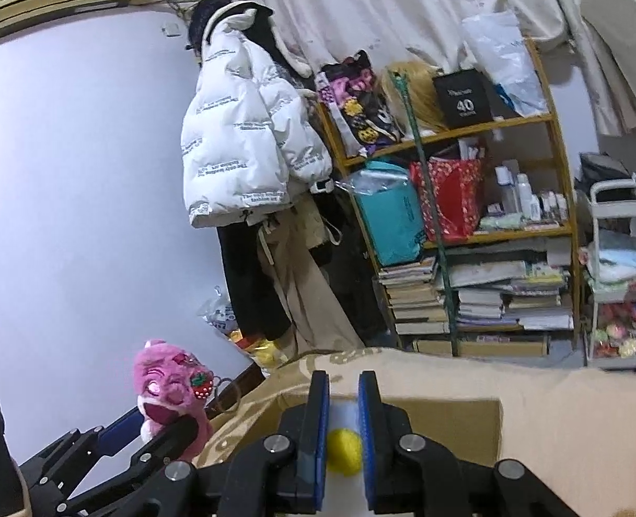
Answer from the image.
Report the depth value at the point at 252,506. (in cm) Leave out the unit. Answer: 5.2
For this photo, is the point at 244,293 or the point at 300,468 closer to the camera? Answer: point at 300,468
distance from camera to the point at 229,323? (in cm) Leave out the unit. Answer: 117.4
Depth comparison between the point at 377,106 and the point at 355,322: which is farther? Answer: point at 355,322
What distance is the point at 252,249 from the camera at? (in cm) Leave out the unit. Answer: 109.0
